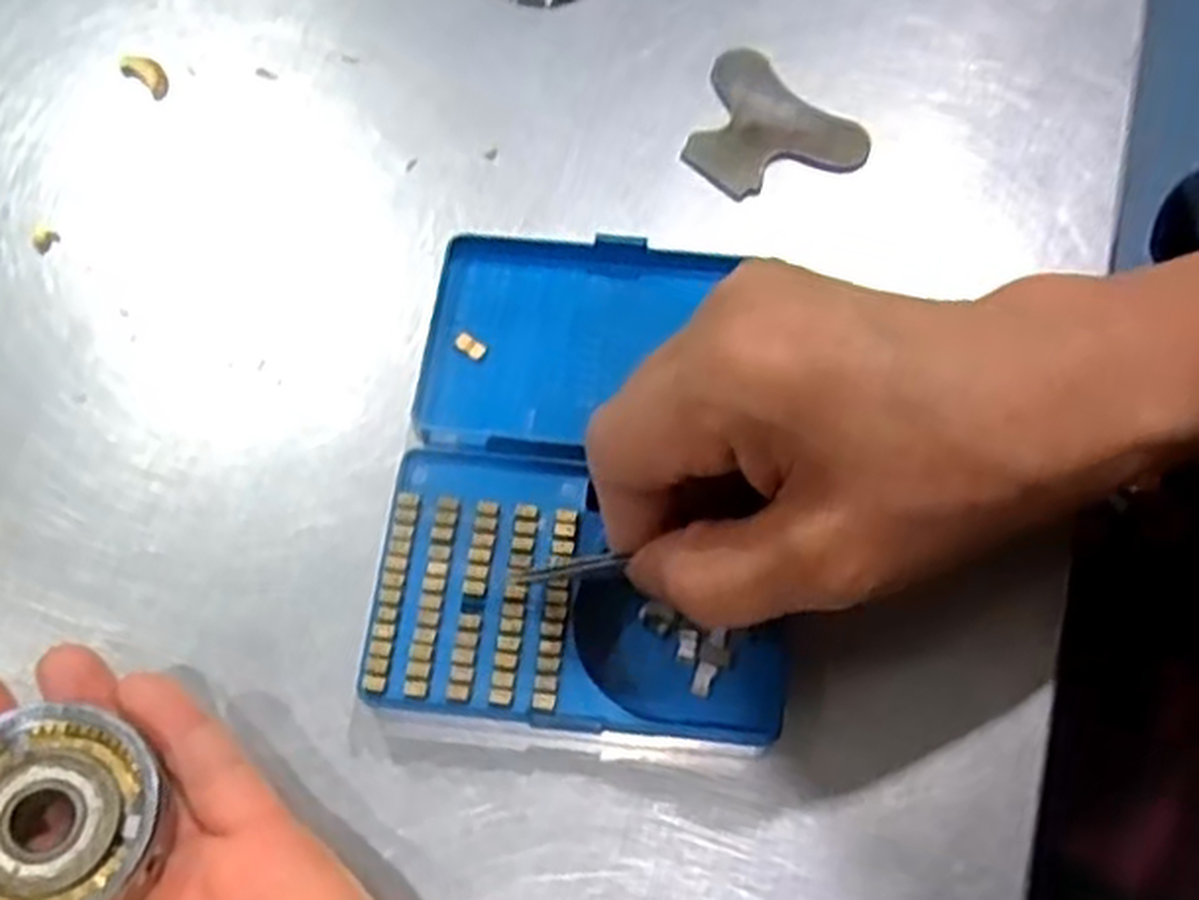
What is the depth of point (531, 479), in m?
0.299
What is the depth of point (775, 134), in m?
0.369
